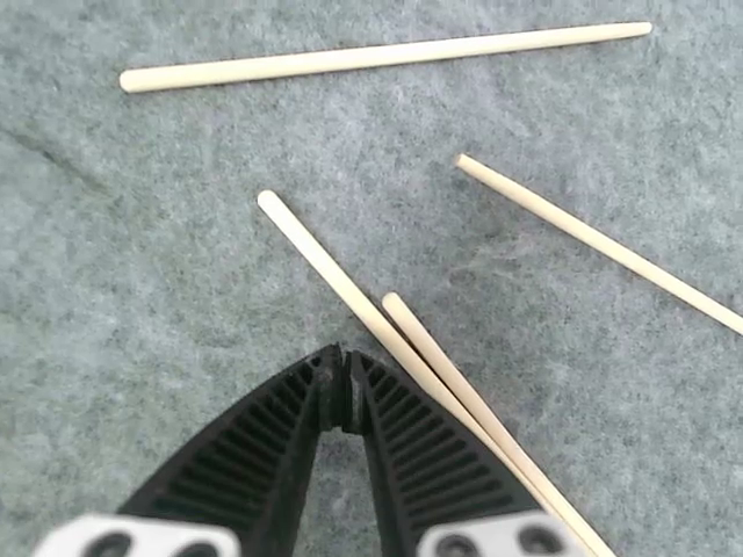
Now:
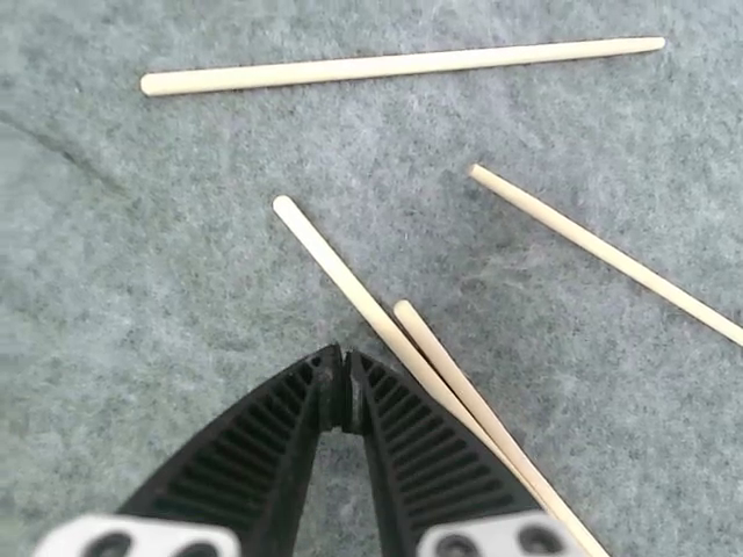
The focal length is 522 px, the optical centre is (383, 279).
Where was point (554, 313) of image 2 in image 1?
[545, 302]
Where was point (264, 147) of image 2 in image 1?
[247, 142]
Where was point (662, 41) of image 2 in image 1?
[649, 26]
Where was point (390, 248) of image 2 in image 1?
[378, 241]
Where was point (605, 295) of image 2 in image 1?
[596, 283]
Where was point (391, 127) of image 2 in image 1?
[376, 118]
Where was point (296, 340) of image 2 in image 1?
[284, 335]
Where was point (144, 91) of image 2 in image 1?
[124, 87]
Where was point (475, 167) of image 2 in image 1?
[462, 157]
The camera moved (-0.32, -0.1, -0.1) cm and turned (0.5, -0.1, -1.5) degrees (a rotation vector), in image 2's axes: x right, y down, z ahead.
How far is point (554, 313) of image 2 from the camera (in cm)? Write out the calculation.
In image 1: (545, 302)
Lens distortion: small
Corrected for the turn = (545, 302) rotated by (-0.5, 0.1, 1.5) degrees = (545, 311)
Disparity in x = 545 - 554 = -9 px, too small to triangulate
Depth by eye ~ 17.8 cm
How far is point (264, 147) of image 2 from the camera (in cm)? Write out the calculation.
In image 1: (247, 142)
Lens distortion: small
Corrected for the turn = (247, 142) rotated by (-0.5, 0.1, 1.5) degrees = (252, 143)
Disparity in x = 252 - 264 = -12 px
Pixels from centre = 252 - 383 = -131 px
Depth = (focal length * move right - pixels from centre * move ahead) / disparity = (522 * (-0.32) - (-131) * (-0.1)) / (-12) = (-167.04 - 13.1) / (-12) = -180.14 / (-12) = 15.0 cm
